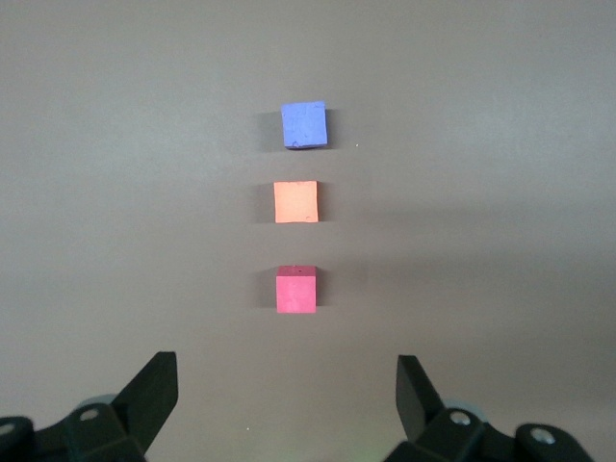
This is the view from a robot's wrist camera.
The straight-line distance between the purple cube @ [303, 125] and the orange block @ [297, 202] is 4.3 in.
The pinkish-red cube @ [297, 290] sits 22.5 in from the camera.
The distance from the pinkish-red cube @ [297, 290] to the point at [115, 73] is 17.2 in.
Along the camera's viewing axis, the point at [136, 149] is 23.2 in out.
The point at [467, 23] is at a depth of 22.2 in.
